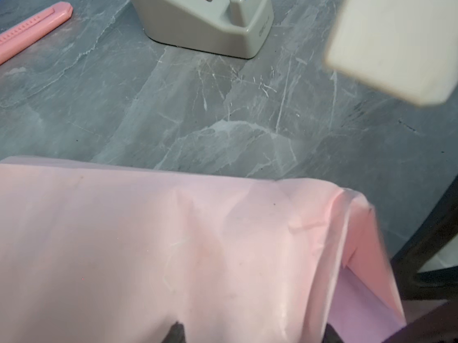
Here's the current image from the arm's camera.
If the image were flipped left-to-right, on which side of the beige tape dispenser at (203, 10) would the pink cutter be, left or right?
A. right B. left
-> A
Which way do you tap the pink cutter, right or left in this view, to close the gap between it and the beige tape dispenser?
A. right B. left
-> A
